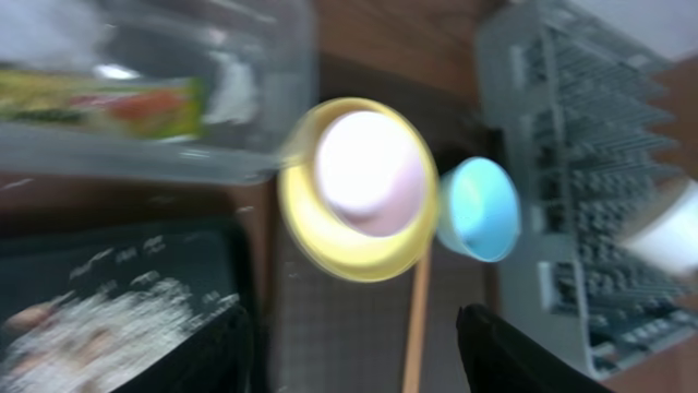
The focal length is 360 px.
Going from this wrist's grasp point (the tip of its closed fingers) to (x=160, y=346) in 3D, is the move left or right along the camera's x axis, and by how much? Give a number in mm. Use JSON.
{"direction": "left", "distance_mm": 140}

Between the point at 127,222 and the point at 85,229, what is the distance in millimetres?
25

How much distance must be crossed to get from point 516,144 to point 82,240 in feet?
1.540

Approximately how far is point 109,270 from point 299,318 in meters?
0.155

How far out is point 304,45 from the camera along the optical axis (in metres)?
0.250

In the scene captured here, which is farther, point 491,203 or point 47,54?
point 491,203

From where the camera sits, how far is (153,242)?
10.54 inches

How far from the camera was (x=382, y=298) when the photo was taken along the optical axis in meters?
0.373

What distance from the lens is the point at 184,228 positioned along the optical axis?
274mm

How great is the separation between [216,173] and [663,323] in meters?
0.681

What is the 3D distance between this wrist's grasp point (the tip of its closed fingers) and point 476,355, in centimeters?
3.3

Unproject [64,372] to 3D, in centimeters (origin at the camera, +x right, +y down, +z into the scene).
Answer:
(-18.6, 11.4, 22.8)

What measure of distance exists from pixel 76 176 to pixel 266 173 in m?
0.139

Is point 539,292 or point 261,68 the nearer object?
point 261,68

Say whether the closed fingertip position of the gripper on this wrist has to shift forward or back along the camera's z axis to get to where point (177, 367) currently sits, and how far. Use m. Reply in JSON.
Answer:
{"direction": "back", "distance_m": 0.026}

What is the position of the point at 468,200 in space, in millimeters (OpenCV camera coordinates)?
(151, 4, 457)

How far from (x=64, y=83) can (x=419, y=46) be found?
0.377 metres

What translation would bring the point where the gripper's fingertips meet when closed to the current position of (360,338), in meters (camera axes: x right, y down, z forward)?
(0.010, 0.107, 0.257)

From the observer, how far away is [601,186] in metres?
0.546

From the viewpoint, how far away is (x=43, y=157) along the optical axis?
0.235 meters

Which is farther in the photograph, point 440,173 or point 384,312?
point 440,173

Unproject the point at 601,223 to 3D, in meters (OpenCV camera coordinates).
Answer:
(0.381, 0.040, 0.535)

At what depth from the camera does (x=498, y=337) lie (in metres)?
0.074

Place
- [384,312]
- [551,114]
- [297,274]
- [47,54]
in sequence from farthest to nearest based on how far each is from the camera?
[551,114], [384,312], [297,274], [47,54]

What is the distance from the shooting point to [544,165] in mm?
434

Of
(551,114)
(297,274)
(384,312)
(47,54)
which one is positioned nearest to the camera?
(47,54)

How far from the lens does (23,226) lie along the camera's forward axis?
231 mm
